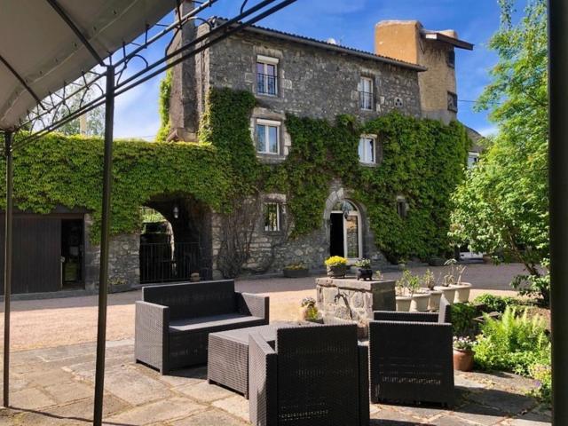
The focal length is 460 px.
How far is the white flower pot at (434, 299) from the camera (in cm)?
804.7
